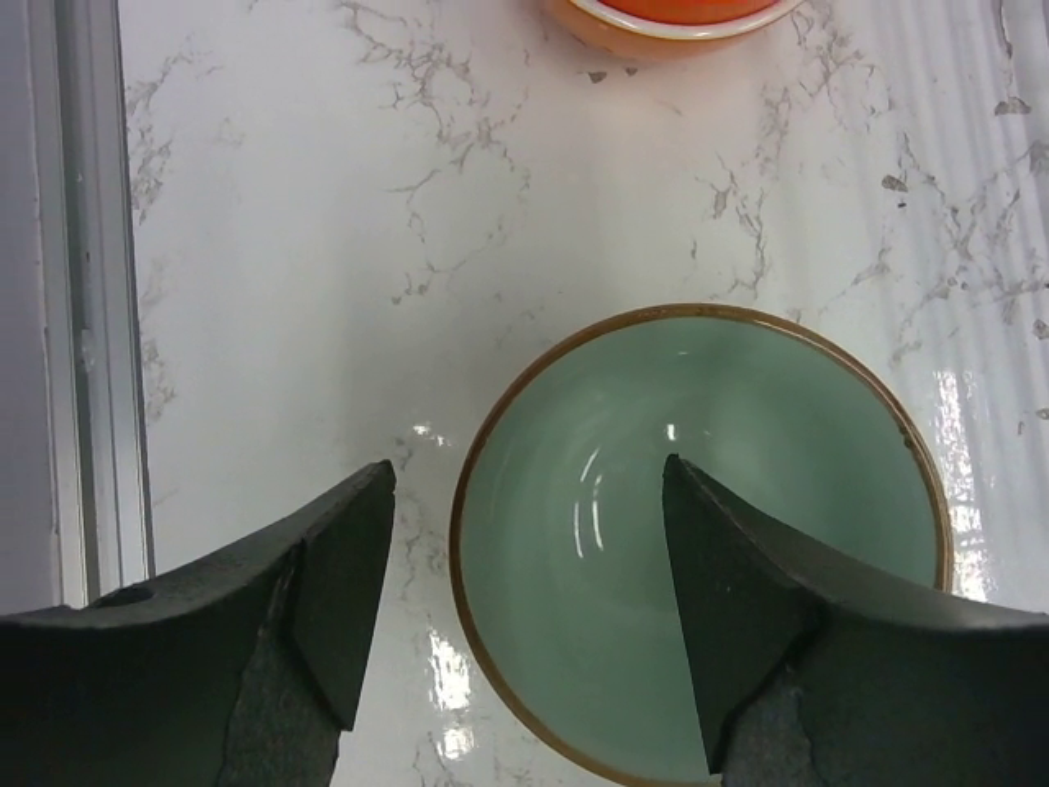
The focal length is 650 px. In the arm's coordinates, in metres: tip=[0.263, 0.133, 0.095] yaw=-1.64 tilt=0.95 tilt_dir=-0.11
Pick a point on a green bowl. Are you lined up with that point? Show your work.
Green bowl: pixel (563, 586)
Where the gripper would land if it went straight down: (524, 473)
Gap right in the picture: about 0.010 m
Gap up in the picture: about -0.031 m
Picture right, in the arm's axes = (cos(yaw), sin(yaw)) = (cos(-1.64), sin(-1.64)) = (-0.069, -0.998)
Picture up, in the arm's axes = (-sin(yaw), cos(yaw)) = (0.998, -0.069)
Move = gap right * picture right + gap up * picture up = 0.010 * (-0.069, -0.998) + (-0.031) * (0.998, -0.069) = (-0.032, -0.008) m
New position = tip + move = (0.263, 0.133) + (-0.032, -0.008) = (0.231, 0.125) m
Length of the move = sqrt((-0.032)^2 + (-0.008)^2) = 0.033 m
Lined up (within 0.02 m)? 0.033 >= 0.02, so no
